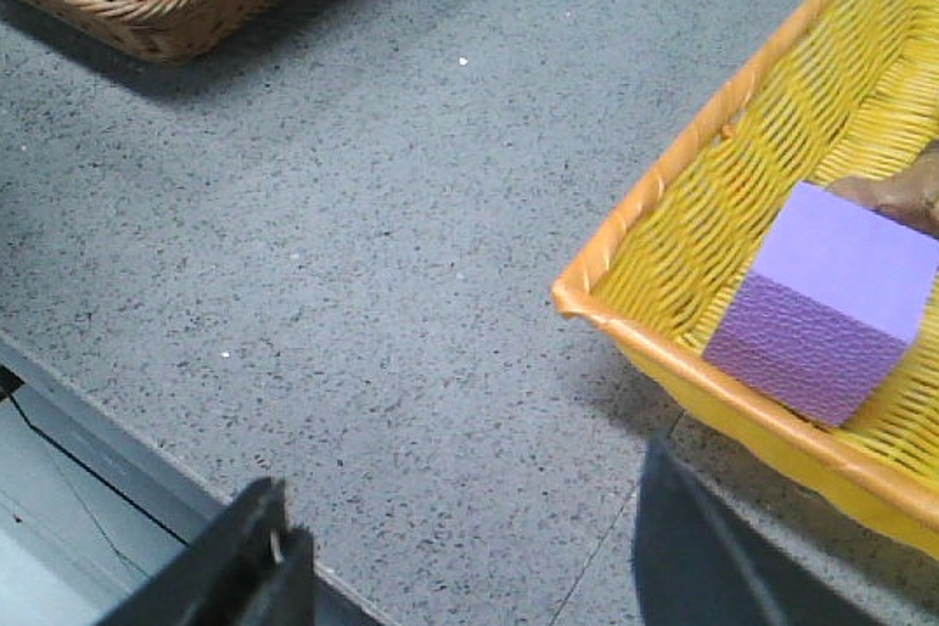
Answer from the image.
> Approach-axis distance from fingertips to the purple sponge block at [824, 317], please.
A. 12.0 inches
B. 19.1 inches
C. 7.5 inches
C.
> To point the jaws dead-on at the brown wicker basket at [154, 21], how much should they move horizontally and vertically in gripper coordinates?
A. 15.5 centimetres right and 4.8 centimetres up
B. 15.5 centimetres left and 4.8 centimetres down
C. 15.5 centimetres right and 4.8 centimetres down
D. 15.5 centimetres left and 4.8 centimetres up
D.
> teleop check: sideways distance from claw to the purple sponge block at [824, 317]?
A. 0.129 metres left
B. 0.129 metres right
B.
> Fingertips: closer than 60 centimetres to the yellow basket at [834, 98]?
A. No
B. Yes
B.
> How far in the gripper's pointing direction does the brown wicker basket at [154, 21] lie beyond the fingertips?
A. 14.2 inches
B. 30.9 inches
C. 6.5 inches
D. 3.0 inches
A.
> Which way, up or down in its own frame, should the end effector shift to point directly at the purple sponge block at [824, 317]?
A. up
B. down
B.
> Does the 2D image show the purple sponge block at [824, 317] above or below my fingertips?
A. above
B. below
A.
